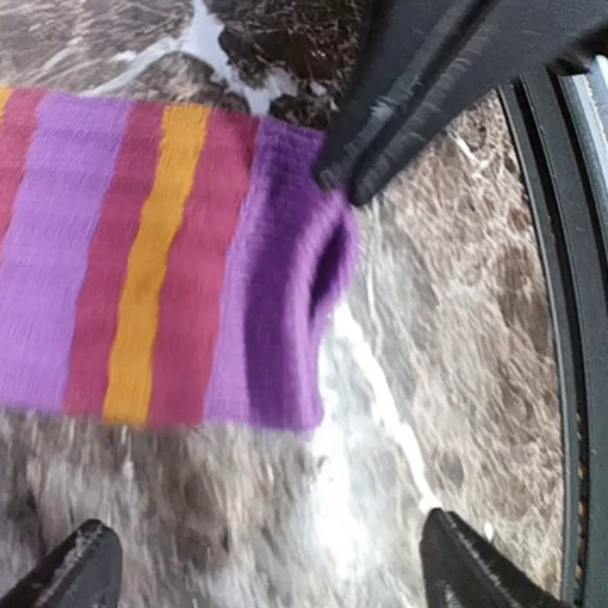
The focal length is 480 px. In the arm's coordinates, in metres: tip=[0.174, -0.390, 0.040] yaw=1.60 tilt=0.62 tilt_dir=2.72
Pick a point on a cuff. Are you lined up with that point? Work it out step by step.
Cuff: pixel (287, 303)
Spot straight below the gripper: (242, 507)
Offset right in the image ≈ 0.007 m
Offset up in the image ≈ 0.053 m
Image right, in the arm's axes = (cos(yaw), sin(yaw)) = (cos(1.60), sin(1.60)) = (-0.029, 1.000)
Image up, in the arm's axes = (-sin(yaw), cos(yaw)) = (-1.000, -0.029)
Move = offset right * image right + offset up * image up = 0.007 * (-0.029, 1.000) + 0.053 * (-1.000, -0.029) = (-0.053, 0.005) m
New position = tip + move = (0.174, -0.390) + (-0.053, 0.005) = (0.121, -0.385) m
Distance to move = sqrt((-0.053)^2 + 0.005^2) = 0.053 m
Lined up (within 0.02 m)? 0.053 >= 0.02, so no
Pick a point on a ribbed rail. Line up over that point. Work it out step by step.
Ribbed rail: pixel (566, 303)
Spot straight below the gripper: (242, 507)
Offset right in the image ≈ 0.129 m
Offset up in the image ≈ 0.055 m
Image right, in the arm's axes = (cos(yaw), sin(yaw)) = (cos(1.60), sin(1.60)) = (-0.029, 1.000)
Image up, in the arm's axes = (-sin(yaw), cos(yaw)) = (-1.000, -0.029)
Move = offset right * image right + offset up * image up = 0.129 * (-0.029, 1.000) + 0.055 * (-1.000, -0.029) = (-0.059, 0.127) m
New position = tip + move = (0.174, -0.390) + (-0.059, 0.127) = (0.115, -0.263) m
Distance to move = sqrt((-0.059)^2 + 0.127^2) = 0.140 m
Already lined up (within 0.02 m)? 0.140 >= 0.02, so no
